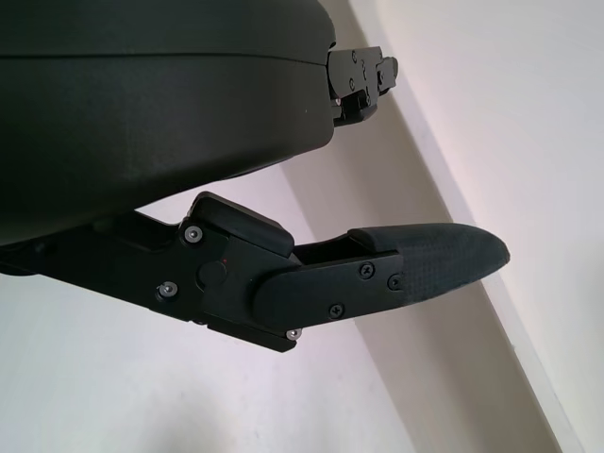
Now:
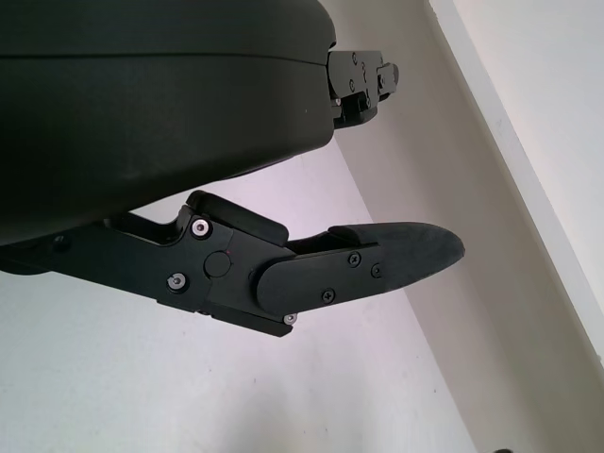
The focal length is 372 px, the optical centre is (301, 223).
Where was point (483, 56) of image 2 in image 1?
[408, 73]
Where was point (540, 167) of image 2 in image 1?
[459, 176]
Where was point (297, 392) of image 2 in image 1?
[228, 399]
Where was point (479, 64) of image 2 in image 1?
[403, 82]
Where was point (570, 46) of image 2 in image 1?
[481, 68]
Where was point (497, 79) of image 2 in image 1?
[421, 95]
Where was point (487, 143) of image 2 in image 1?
[413, 154]
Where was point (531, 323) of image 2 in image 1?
[455, 318]
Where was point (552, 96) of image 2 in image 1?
[468, 112]
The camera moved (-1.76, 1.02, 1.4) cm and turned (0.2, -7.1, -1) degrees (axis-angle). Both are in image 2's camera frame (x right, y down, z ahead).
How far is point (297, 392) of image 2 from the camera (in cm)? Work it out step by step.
Same point in image 1: (228, 399)
Lens distortion: small
With the camera's turn undone = (228, 399) rotated by (-0.2, 7.1, 1) degrees = (272, 397)
Disparity in x = 272 - 297 = -25 px
Pixels from centre = 272 - 301 = -29 px
Depth = (focal length * move right - pixels from centre * move ahead) / disparity = (372 * (-1.76) - (-29) * 1.4) / (-25) = (-654.72 - (-40.6)) / (-25) = -614.12 / (-25) = 24.6 cm
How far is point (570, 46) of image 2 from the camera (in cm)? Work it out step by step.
Same point in image 1: (481, 68)
Lens distortion: small
With the camera's turn undone = (481, 68) rotated by (-0.2, 7.1, 1) degrees = (544, 62)
Disparity in x = 544 - 570 = -26 px
Pixels from centre = 544 - 301 = 243 px
Depth = (focal length * move right - pixels from centre * move ahead) / disparity = (372 * (-1.76) - 243 * 1.4) / (-26) = (-654.72 - 340.2) / (-26) = -994.92 / (-26) = 38.3 cm
